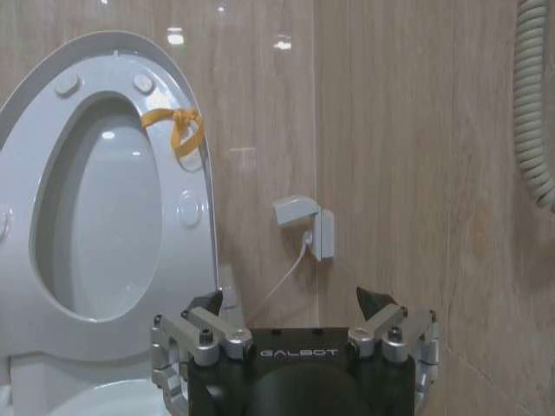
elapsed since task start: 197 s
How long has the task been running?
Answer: The task has been running for 197 seconds.
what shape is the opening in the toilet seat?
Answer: Elongated oval
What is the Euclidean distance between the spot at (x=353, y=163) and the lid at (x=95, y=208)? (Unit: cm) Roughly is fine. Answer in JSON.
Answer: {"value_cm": 52}
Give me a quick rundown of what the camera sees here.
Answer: It's a bathroom corner with glossy beige-brown wall panels and a white toilet on the left, with a yellow-orange ribbon tied to its seat. A small white fixture with a thin cord is mounted near the corner, and a coiled cable hangs at the upper right. A black and silver gripper marked GALBOT reaches in from the bottom.
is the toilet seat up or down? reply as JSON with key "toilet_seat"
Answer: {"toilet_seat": "up"}
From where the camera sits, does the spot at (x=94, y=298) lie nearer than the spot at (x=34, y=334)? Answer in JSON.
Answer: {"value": false}
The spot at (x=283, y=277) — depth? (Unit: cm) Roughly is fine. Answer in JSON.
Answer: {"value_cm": 78}
